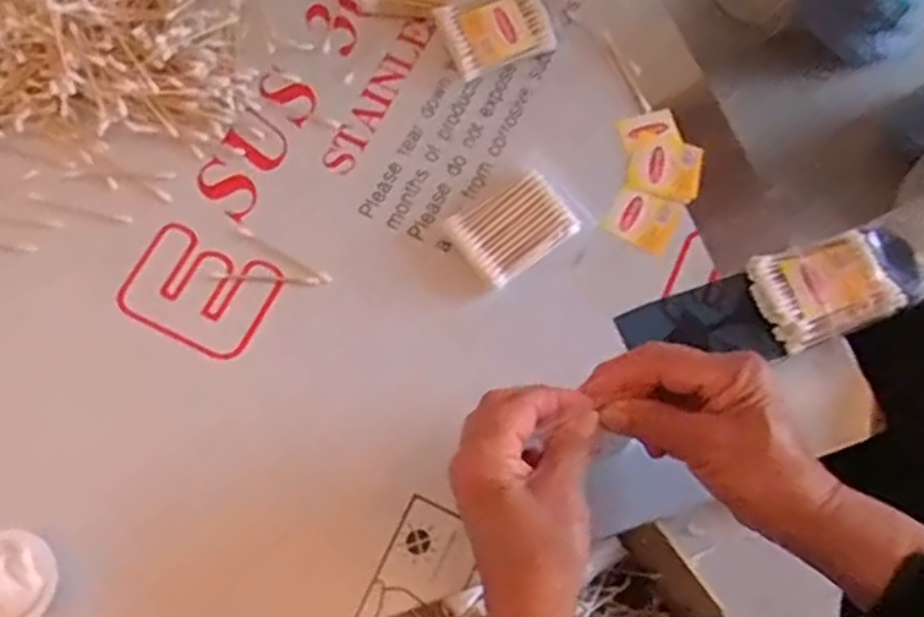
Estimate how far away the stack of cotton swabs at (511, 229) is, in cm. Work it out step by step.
Endpoints: (464, 260), (559, 193)
Physical size: about 7.6 cm
Size in pixels = sqrt((559 - 464)^2 + (260 - 193)^2) = 116 px
Focal length: about 820 px
Distance from the camera = focal length * physical size / size in pixels = 820 * 7.6 / 116 = 53.7 cm
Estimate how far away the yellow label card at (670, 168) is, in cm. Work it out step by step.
Endpoints: (627, 172), (702, 172)
Physical size: about 5.1 cm
Size in pixels = 702 - 627 = 75 px
Distance from the camera = focal length * physical size / size in pixels = 820 * 5.1 / 75 = 55.8 cm
